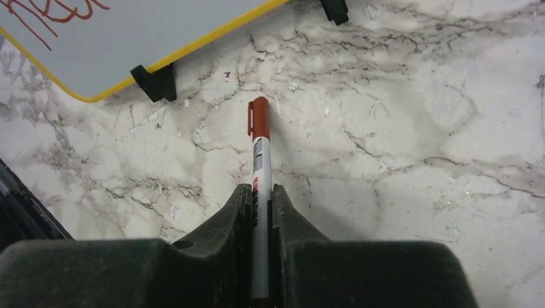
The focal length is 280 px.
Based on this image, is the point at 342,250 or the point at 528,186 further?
the point at 528,186

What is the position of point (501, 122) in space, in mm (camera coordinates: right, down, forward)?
(113, -16, 137)

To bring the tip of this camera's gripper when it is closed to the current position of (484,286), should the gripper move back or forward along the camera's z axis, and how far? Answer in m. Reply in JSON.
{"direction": "back", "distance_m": 0.019}

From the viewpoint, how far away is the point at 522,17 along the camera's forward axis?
14.0 centimetres

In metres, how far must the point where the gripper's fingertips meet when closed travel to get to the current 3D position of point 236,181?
0.060

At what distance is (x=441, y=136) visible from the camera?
14.8 cm

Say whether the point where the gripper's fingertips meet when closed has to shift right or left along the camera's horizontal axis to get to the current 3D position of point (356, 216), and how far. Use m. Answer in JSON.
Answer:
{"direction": "right", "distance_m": 0.053}

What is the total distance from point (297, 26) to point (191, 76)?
10.3cm

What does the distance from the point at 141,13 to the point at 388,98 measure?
0.602 feet

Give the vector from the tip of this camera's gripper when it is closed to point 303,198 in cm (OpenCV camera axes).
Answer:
(2.3, 0.9, 3.0)

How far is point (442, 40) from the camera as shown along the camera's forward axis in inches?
6.14

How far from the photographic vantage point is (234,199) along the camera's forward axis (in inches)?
4.54

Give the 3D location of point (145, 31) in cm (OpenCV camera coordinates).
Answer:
(-9.9, -9.5, 21.1)

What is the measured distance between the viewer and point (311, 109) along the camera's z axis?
0.612ft

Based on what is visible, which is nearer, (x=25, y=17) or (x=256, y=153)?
(x=256, y=153)

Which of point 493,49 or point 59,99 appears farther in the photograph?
point 59,99

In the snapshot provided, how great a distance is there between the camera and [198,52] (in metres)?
0.246

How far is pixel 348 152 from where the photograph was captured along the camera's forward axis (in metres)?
0.170

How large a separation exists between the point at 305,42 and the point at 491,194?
0.144 meters

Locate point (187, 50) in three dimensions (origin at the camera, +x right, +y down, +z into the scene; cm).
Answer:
(-6.7, -8.2, 21.6)

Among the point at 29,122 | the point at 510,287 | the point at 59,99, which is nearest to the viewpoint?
the point at 510,287

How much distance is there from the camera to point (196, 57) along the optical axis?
0.807 feet

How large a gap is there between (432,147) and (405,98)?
0.032 m

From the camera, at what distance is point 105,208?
27.2cm

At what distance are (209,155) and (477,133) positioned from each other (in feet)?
0.577

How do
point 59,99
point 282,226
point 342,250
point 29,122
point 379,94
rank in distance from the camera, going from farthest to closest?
point 29,122 > point 59,99 > point 379,94 > point 282,226 > point 342,250

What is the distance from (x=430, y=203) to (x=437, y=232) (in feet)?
0.049
